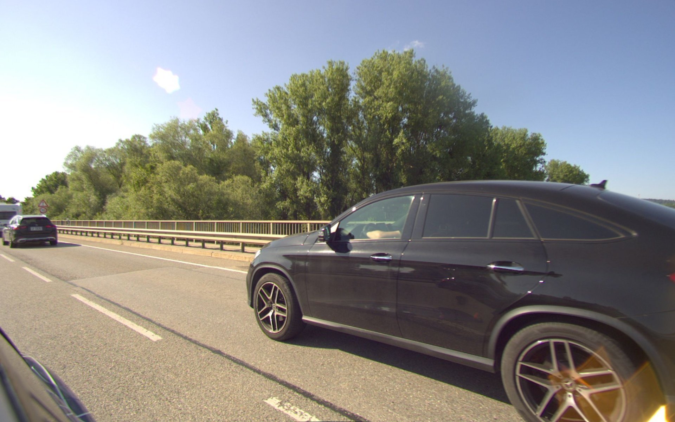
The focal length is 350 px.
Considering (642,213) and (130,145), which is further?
(130,145)

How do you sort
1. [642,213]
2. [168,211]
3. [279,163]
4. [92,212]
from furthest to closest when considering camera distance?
1. [279,163]
2. [92,212]
3. [168,211]
4. [642,213]

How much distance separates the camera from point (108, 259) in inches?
518

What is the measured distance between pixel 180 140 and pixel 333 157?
25.7 m

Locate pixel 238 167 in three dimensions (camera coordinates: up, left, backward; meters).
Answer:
(5.13, 11.74, -43.95)

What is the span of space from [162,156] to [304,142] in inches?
1050

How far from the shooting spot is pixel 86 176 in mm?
52535

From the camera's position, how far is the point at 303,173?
68204 mm

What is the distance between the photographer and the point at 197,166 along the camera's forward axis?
42.5 m

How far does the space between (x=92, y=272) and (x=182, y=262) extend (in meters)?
2.54

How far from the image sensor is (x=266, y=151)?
66.8m

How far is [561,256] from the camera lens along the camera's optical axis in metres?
2.25

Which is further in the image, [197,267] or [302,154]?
[302,154]

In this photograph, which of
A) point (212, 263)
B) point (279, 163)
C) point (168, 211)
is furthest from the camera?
point (279, 163)

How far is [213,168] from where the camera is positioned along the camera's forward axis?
41755 mm

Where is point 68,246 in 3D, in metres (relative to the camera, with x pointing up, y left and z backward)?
(-2.08, 15.27, -20.32)

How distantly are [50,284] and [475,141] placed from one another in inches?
2194

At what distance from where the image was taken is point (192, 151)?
40590 mm

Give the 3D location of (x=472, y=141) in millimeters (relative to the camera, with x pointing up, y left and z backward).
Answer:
(10363, -21749, -54436)

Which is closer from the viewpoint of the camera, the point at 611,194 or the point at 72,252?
the point at 611,194

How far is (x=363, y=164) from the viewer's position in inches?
3085

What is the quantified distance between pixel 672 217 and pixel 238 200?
28733 mm

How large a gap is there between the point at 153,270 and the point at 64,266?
4.03 metres
